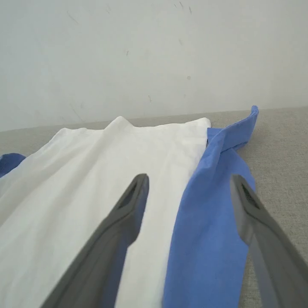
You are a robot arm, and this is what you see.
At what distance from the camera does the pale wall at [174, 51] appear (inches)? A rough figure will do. About 21 in from the camera.
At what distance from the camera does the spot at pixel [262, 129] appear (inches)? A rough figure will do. About 14 in from the camera.
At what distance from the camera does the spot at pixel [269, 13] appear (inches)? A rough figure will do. About 17 in from the camera.
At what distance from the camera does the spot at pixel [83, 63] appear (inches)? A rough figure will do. About 25 in from the camera.
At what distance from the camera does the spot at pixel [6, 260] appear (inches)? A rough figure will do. About 10 in from the camera.
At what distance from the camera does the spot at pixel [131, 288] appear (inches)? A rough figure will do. About 8 in from the camera.
